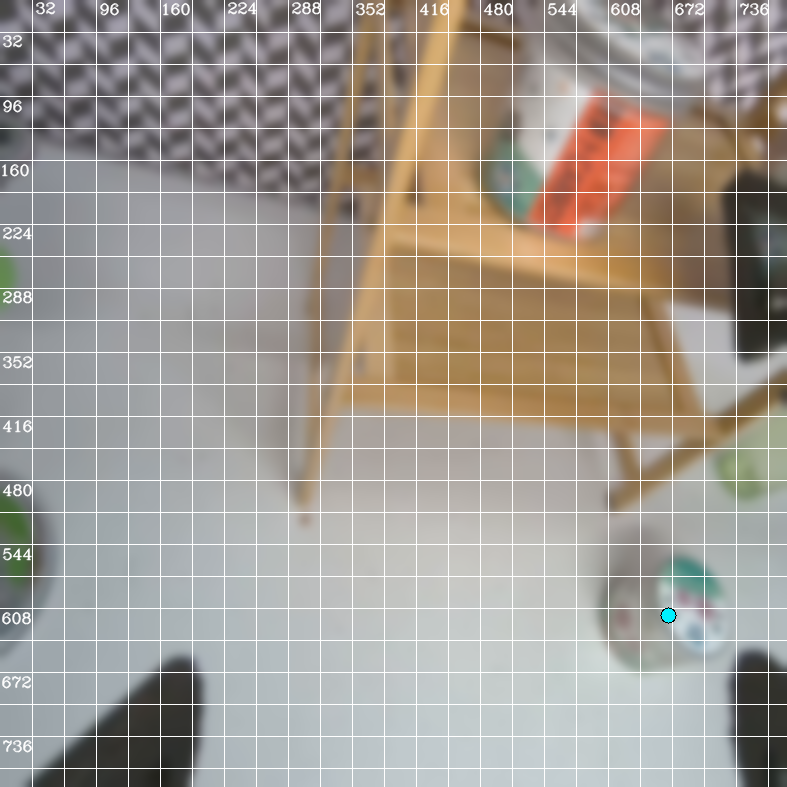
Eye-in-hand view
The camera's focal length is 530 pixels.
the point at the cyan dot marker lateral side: Right
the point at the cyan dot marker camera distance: 45.0 centimeters
